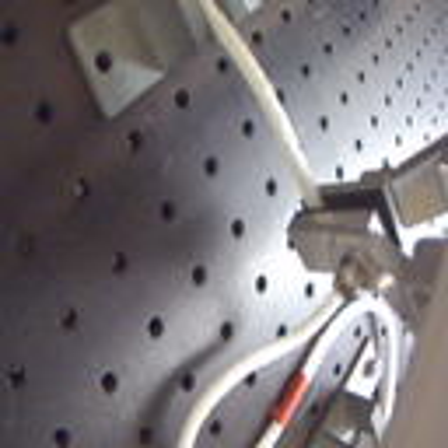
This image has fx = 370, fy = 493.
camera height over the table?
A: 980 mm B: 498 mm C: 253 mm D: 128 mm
D
